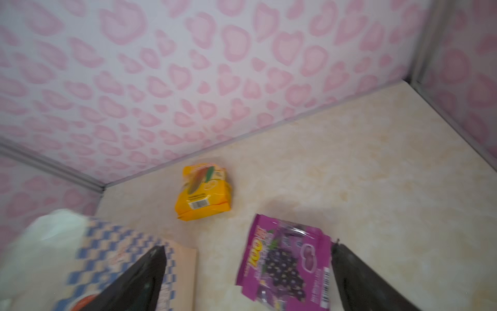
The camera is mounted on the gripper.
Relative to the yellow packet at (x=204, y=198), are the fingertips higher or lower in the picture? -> The fingertips are lower in the picture.
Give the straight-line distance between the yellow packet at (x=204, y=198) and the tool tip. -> Around 34.6 cm, I'd say.
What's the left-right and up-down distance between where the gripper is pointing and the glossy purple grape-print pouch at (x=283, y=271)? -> Just 6.3 cm to the right and 20.2 cm down.
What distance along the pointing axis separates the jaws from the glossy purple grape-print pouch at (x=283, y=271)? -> 11.5 cm in the pointing direction.
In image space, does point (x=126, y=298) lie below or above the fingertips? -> In the camera image, point (x=126, y=298) is below the fingertips.
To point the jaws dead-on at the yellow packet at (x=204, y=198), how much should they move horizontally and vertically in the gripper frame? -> In the end effector's frame, pointing the fingers straight at the yellow packet at (x=204, y=198) calls for a shift of 9.9 cm to the left and 18.7 cm down.
